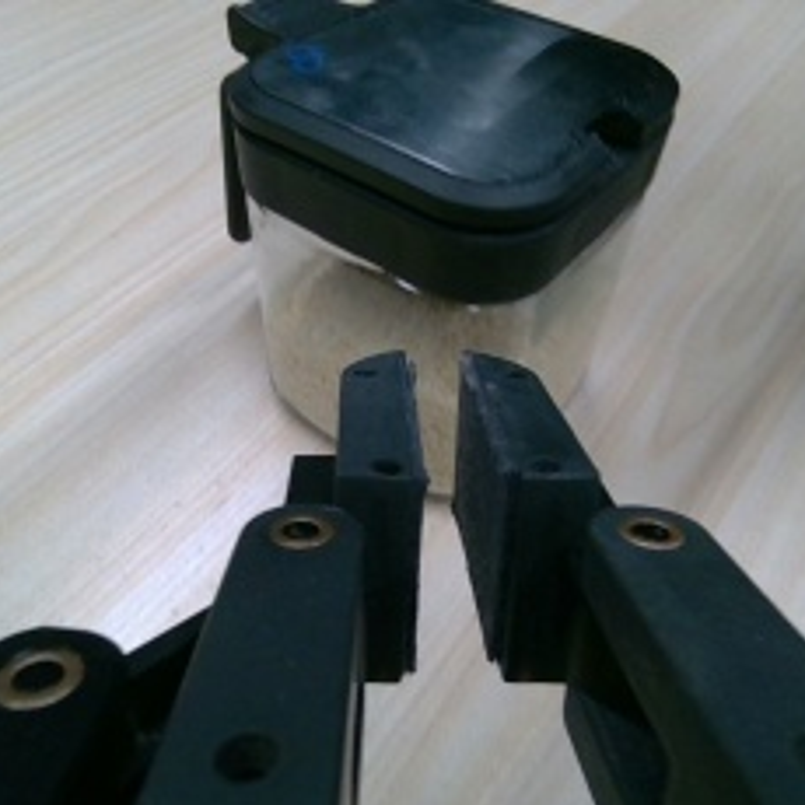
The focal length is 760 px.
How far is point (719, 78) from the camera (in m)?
0.342
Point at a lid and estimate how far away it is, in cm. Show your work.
Location: (446, 127)
Edge pixels: (225, 83), (637, 195)
Span in the image = sqrt((637 - 225)**2 + (195 - 83)**2) = 427 px
True span ~ 8.4 cm
Depth = focal length * true span / span in the image = 760 * 8.4 / 427 = 15.0 cm
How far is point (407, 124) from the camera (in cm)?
13.7
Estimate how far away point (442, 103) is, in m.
0.142
